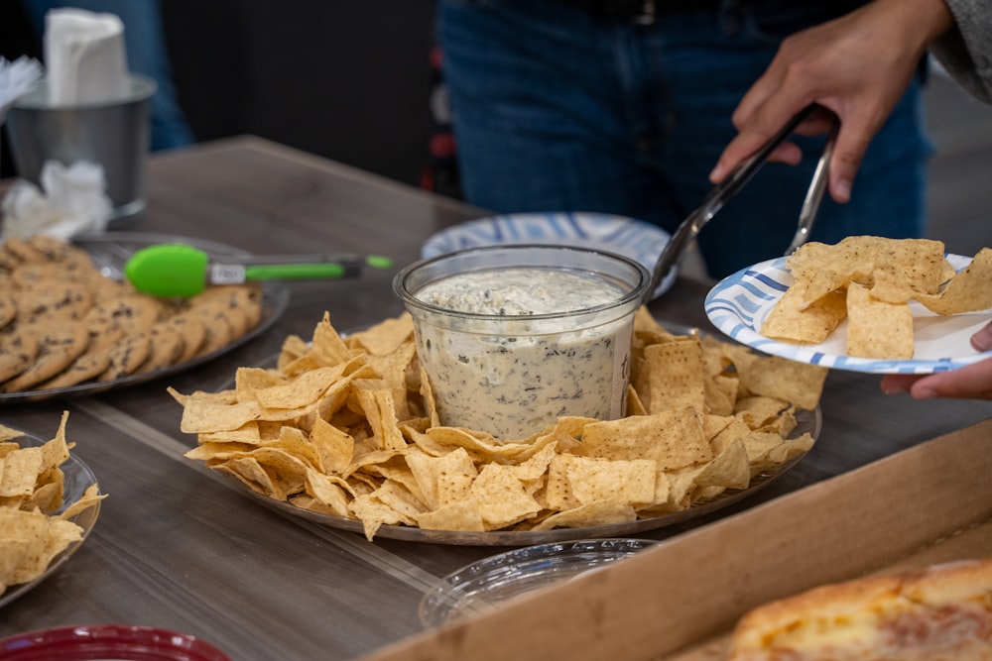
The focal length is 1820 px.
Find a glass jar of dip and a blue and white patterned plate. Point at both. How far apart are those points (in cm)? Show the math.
Glass jar of dip: at (524, 334), depth: about 104.9 cm
Blue and white patterned plate: at (559, 234), depth: about 150.8 cm
Gap in the image plane: about 9.0 cm
Depth gap = 150.8 - 104.9 = 45.9 cm
Straight-line distance = sqrt(gap in the image plane^2 + depth gap^2) = sqrt(9.0^2 + 45.9^2) = 46.8 cm
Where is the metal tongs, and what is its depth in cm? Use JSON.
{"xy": [737, 185], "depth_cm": 125.5}
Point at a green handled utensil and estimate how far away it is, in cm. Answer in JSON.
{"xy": [233, 270], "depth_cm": 139.0}
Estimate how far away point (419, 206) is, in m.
1.689
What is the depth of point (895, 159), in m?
1.588
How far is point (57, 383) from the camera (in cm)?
122.0
